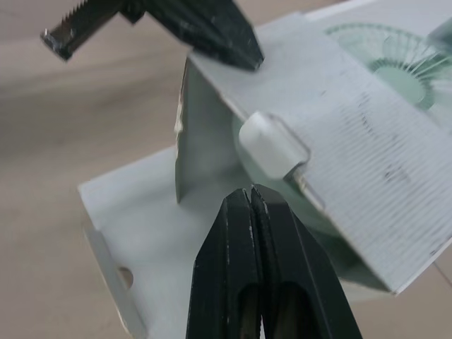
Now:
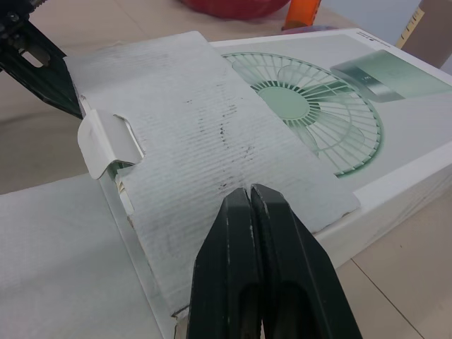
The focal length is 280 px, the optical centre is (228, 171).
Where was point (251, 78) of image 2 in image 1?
[361, 57]
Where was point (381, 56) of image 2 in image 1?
out of view
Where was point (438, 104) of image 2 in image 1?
out of view
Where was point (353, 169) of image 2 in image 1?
out of view
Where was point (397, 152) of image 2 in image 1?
out of view
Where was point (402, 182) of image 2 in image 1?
out of view
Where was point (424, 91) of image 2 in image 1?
out of view
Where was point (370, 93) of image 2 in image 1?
out of view
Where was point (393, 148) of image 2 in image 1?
out of view
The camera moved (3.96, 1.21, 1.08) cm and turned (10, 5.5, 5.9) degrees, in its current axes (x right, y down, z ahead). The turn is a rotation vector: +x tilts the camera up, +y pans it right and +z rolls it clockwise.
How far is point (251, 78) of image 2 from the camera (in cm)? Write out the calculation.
Match in image 1: (361, 57)
Lens distortion: small
Without the rotation = (361, 57) rotated by (-10, -5.5, -5.9) degrees = (314, 103)
Shift in x = 314 − 251 = 63 px
Pixels from centre = 314 − 228 = 86 px
Depth = (focal length × move right − pixels from centre × move ahead) / shift = (280 × 3.96 − 86 × 1.08) / 63 = (1108.8 − 92.88) / 63 = 1015.92 / 63 = 16.1 cm
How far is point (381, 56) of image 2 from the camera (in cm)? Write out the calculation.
Match in image 1: out of view, so can't triangulate
Estimated depth ≈ 20.3 cm
